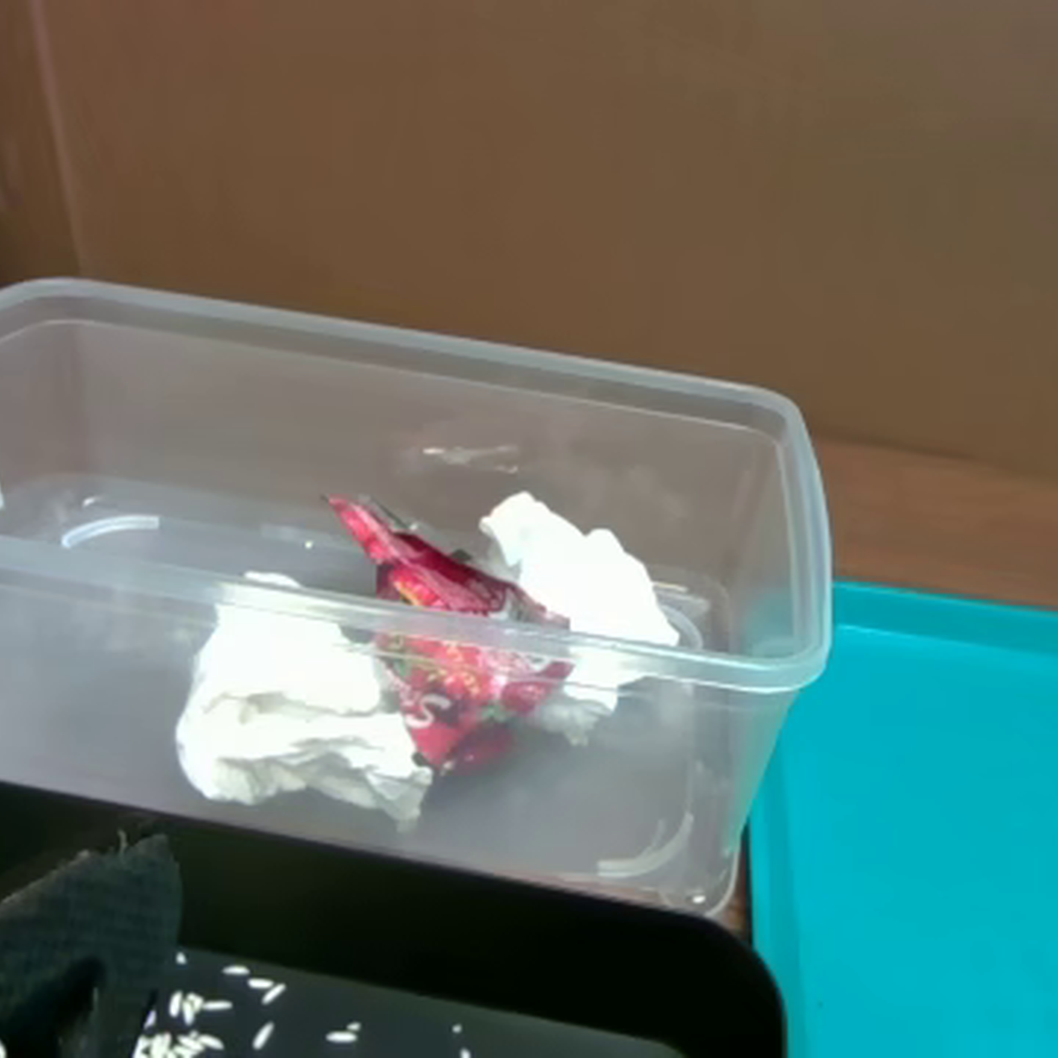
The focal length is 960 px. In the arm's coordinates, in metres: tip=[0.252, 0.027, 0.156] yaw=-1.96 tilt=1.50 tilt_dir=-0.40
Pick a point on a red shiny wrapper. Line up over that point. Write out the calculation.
Red shiny wrapper: at (468, 686)
Spot straight below the gripper: below the picture
Offset right in the picture ~ -0.031 m
Offset up in the picture ~ 0.122 m
Picture right, in the arm's axes = (cos(yaw), sin(yaw)) = (cos(-1.96), sin(-1.96)) = (-0.379, -0.925)
Picture up, in the arm's axes = (-sin(yaw), cos(yaw)) = (0.925, -0.379)
Move = offset right * picture right + offset up * picture up = -0.031 * (-0.379, -0.925) + 0.122 * (0.925, -0.379) = (0.125, -0.018) m
New position = tip + move = (0.252, 0.027) + (0.125, -0.018) = (0.377, 0.009) m
Length of the move = sqrt(0.125**2 + (-0.018)**2) = 0.126 m
Lined up already (within 0.02 m)? 0.126 >= 0.02, so no
